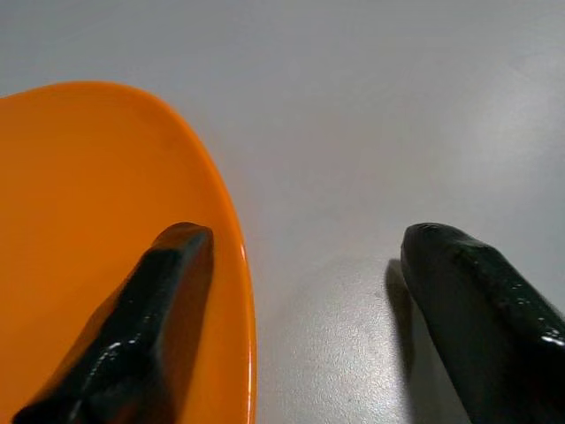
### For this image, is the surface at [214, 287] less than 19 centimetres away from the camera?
yes

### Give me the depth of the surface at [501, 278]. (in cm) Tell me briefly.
The surface at [501, 278] sits about 6.5 centimetres away.

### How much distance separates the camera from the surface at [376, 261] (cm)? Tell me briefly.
Estimated at 10.3 centimetres.

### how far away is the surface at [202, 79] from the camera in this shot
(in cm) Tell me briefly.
Somewhere near 15.7 centimetres.

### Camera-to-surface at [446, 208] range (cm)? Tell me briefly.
11.3 centimetres.

